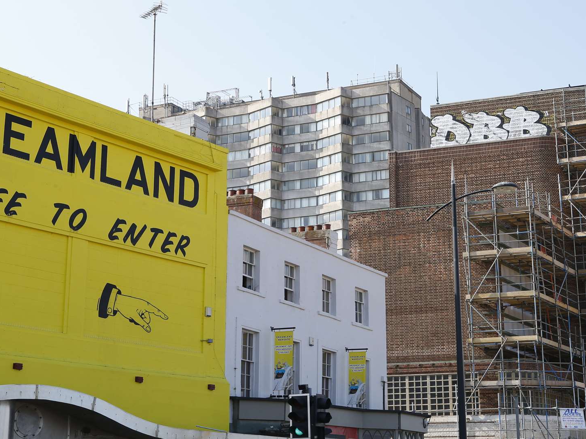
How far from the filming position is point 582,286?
47172 millimetres

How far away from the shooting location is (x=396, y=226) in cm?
4609

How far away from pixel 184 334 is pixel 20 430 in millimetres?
6502

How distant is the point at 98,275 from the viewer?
827 inches

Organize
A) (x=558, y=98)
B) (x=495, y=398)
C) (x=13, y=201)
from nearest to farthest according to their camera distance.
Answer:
1. (x=13, y=201)
2. (x=495, y=398)
3. (x=558, y=98)

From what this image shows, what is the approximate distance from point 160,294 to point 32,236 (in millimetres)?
3896

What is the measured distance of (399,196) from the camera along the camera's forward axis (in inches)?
1928

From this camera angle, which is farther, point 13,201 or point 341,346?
point 341,346

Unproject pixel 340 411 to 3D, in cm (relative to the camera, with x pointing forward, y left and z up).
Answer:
(2910, -149, -606)

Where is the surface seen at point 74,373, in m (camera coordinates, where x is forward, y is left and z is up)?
(19.77, 4.71, -3.32)

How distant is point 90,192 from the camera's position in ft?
69.0

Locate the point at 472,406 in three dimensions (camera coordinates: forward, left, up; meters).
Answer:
(41.94, -8.15, -8.50)

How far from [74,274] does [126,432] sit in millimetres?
3861

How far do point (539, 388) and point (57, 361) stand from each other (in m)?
26.1

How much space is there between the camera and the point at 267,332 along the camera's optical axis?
27.4 m

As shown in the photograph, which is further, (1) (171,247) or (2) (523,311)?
(2) (523,311)

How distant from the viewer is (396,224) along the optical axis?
46.1 meters

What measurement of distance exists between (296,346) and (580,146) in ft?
80.0

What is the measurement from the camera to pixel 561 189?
46.7 metres

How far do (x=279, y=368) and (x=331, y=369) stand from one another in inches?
157

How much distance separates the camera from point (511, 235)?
44.0 metres

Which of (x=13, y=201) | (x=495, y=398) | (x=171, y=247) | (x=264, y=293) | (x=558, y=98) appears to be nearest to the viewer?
(x=13, y=201)

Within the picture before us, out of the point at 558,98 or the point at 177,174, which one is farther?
the point at 558,98
